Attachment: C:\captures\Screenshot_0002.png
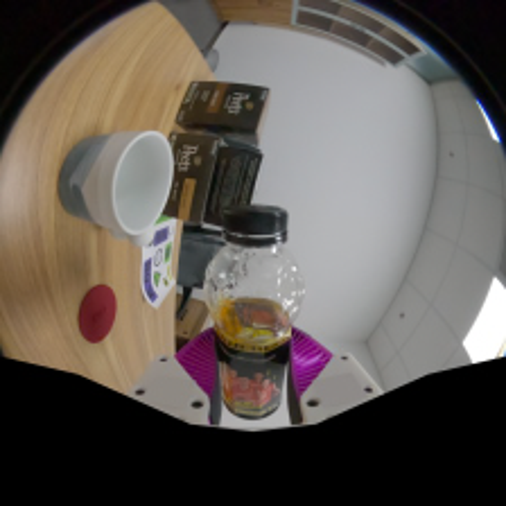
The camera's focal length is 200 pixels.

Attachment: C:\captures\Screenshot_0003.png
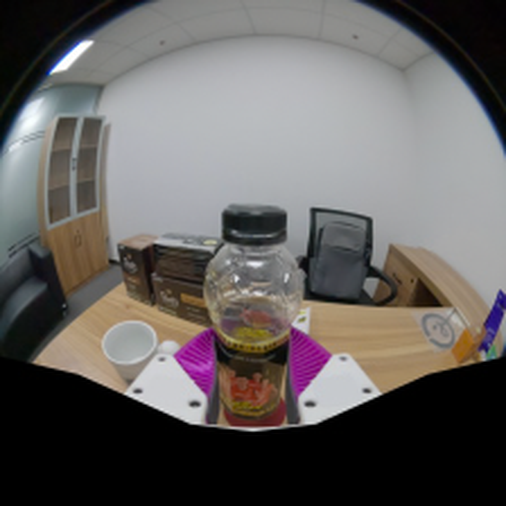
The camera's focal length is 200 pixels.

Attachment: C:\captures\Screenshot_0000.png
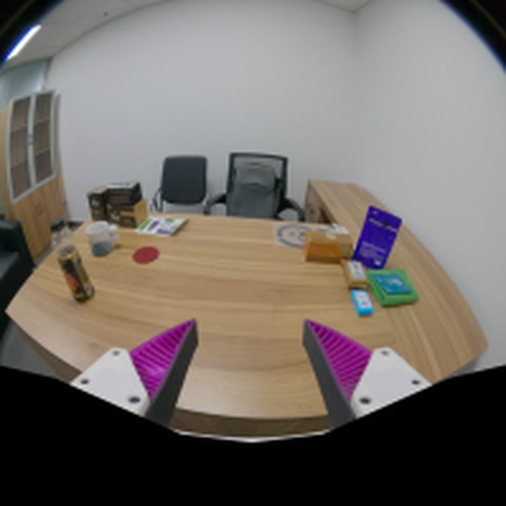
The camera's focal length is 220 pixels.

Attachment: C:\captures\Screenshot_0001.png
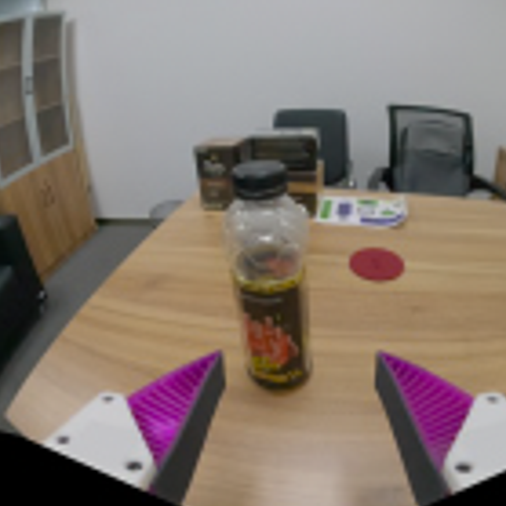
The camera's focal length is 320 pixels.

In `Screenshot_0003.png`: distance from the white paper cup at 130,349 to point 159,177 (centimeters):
175
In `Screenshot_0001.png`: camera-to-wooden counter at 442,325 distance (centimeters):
35
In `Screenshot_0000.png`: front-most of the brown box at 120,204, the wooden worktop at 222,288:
wooden worktop
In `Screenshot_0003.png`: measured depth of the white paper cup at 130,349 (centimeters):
24
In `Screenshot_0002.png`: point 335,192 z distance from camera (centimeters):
147
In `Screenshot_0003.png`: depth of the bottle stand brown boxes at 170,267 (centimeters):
36
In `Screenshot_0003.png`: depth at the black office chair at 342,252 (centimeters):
99
